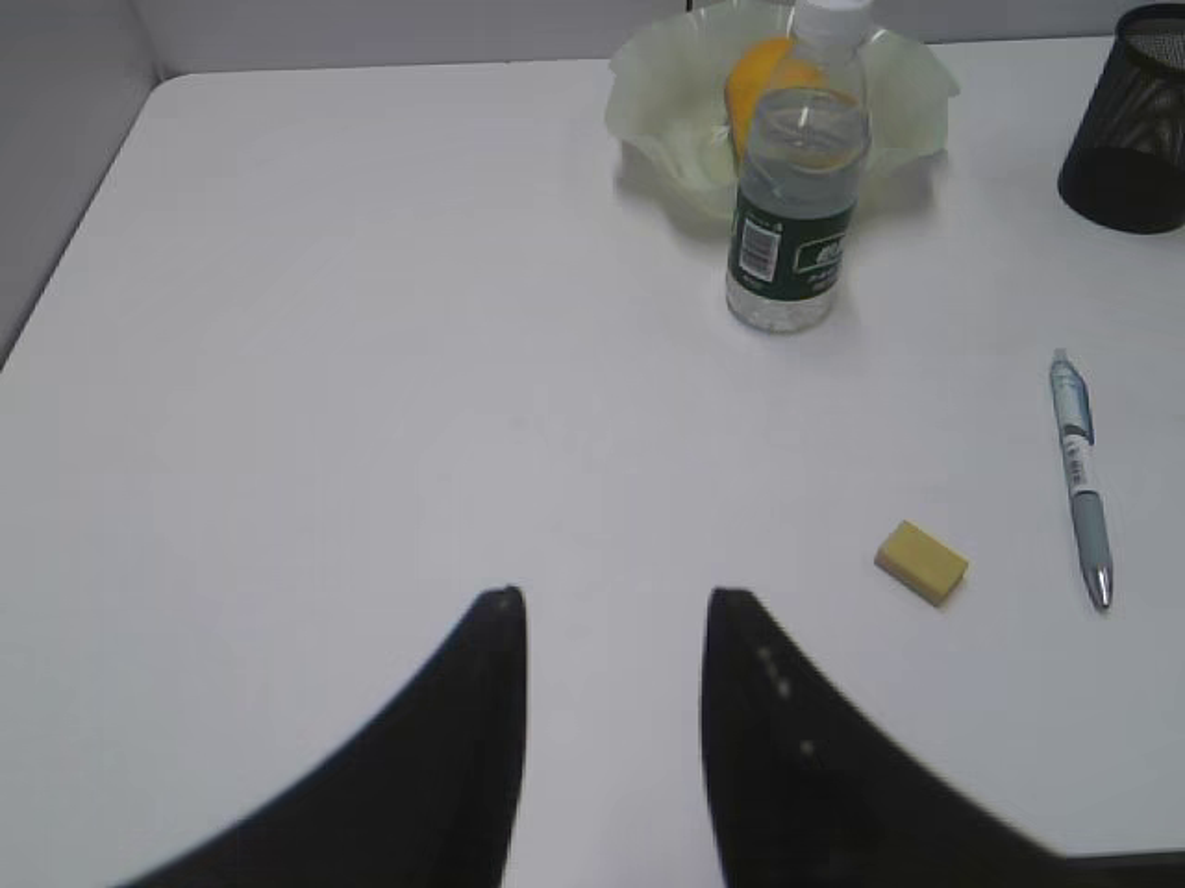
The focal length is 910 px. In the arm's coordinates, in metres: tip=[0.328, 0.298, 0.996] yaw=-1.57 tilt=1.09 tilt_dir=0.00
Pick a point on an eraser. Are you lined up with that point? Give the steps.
Eraser: at (923, 563)
Going straight down, the gripper lands: below the picture
Offset right in the picture ≈ 0.135 m
Offset up in the picture ≈ 0.154 m
Picture right, in the arm's axes = (cos(yaw), sin(yaw)) = (cos(-1.57), sin(-1.57)) = (0.001, -1.000)
Picture up, in the arm's axes = (-sin(yaw), cos(yaw)) = (1.000, 0.001)
Move = offset right × picture right + offset up × picture up = 0.135 × (0.001, -1.000) + 0.154 × (1.000, 0.001) = (0.154, -0.135) m
Target = tip + move = (0.328, 0.298) + (0.154, -0.135) = (0.482, 0.163) m
Length of the move = √(0.154² + (-0.135)²) = 0.205 m
Lined up (within 0.02 m)? 0.205 ≥ 0.02, so no
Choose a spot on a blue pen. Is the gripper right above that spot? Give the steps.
Blue pen: at (1078, 476)
Going straight down, the gripper lands: below the picture
Offset right in the picture ≈ 0.216 m
Offset up in the picture ≈ 0.201 m
Picture right, in the arm's axes = (cos(yaw), sin(yaw)) = (cos(-1.57), sin(-1.57)) = (0.001, -1.000)
Picture up, in the arm's axes = (-sin(yaw), cos(yaw)) = (1.000, 0.001)
Move = offset right × picture right + offset up × picture up = 0.216 × (0.001, -1.000) + 0.201 × (1.000, 0.001) = (0.201, -0.216) m
Target = tip + move = (0.328, 0.298) + (0.201, -0.216) = (0.529, 0.082) m
Length of the move = √(0.201² + (-0.216)²) = 0.295 m
Lined up (within 0.02 m)? 0.295 ≥ 0.02, so no
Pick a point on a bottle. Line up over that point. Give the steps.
Bottle: at (798, 204)
Going straight down, the gripper lands: below the picture
Offset right in the picture ≈ 0.092 m
Offset up in the picture ≈ 0.303 m
Picture right, in the arm's axes = (cos(yaw), sin(yaw)) = (cos(-1.57), sin(-1.57)) = (0.001, -1.000)
Picture up, in the arm's axes = (-sin(yaw), cos(yaw)) = (1.000, 0.001)
Move = offset right × picture right + offset up × picture up = 0.092 × (0.001, -1.000) + 0.303 × (1.000, 0.001) = (0.303, -0.092) m
Target = tip + move = (0.328, 0.298) + (0.303, -0.092) = (0.631, 0.206) m
Length of the move = √(0.303² + (-0.092)²) = 0.317 m
Lined up before the move (within 0.02 m)? 0.317 ≥ 0.02, so no
